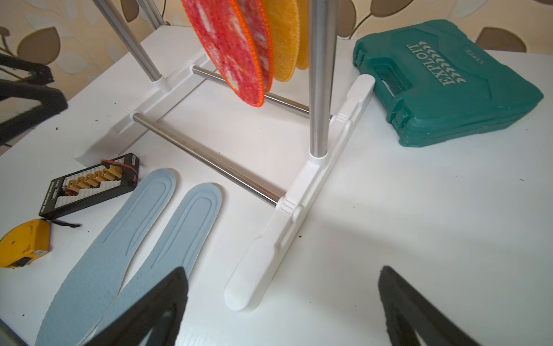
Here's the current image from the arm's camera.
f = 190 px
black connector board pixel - (90, 186)
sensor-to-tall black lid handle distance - No tall black lid handle in view.
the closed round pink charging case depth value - Not in frame.
